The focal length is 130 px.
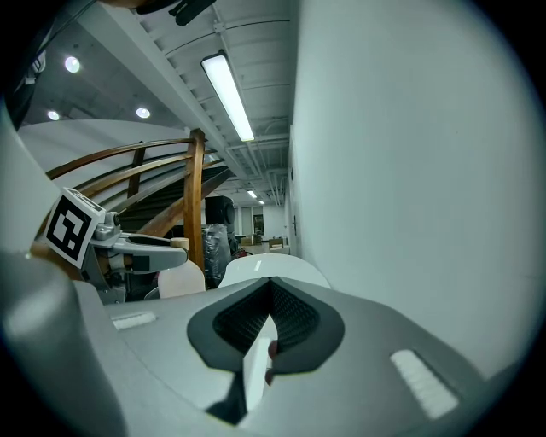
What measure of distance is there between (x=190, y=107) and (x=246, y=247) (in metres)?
4.505

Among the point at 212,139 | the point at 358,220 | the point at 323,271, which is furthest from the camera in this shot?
the point at 212,139

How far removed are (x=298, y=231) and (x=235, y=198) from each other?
272.7 centimetres

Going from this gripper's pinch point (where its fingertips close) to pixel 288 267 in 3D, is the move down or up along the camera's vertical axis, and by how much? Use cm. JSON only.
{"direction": "down", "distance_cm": 27.1}

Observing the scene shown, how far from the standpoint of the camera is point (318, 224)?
2.272 ft

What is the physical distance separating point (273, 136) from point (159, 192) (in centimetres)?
195.7

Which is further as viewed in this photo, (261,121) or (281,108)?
(261,121)

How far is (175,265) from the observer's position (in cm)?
14.4

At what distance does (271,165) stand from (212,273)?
235.2 centimetres

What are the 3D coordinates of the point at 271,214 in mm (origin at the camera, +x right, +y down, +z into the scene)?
(-23, -61, 4573)

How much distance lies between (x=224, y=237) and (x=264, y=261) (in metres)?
1.299

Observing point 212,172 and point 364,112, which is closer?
point 364,112

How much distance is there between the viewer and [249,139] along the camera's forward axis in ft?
5.140

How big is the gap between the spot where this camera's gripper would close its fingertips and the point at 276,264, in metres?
0.815

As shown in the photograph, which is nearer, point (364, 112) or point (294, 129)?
point (364, 112)

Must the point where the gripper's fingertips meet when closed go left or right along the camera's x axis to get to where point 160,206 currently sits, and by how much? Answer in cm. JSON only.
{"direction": "left", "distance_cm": 126.5}

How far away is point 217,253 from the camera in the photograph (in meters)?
1.780

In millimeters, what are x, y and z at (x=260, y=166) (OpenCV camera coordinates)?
(-253, -1088, 2691)

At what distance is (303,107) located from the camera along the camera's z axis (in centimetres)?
69.9

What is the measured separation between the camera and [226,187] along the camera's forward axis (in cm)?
354.4

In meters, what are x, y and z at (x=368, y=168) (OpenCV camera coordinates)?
(0.219, -0.108, 0.245)

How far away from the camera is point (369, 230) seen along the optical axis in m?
0.263

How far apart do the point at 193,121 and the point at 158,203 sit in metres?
1.076

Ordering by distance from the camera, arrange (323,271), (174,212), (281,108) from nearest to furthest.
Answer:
(323,271) < (174,212) < (281,108)

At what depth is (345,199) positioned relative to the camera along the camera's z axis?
375mm

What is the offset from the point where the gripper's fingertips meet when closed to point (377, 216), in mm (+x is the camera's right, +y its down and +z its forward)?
(233, -53, 128)

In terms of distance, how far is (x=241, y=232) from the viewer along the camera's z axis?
4561 millimetres
